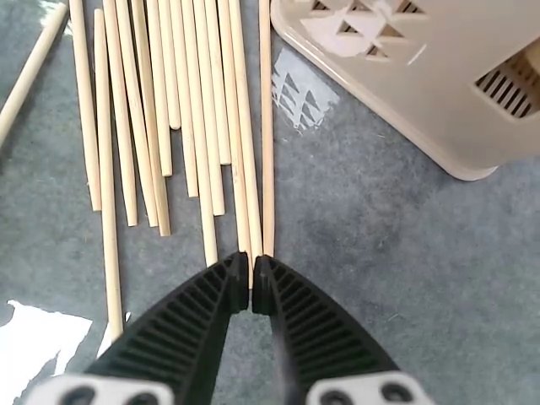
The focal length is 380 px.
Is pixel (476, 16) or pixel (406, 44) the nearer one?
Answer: pixel (476, 16)
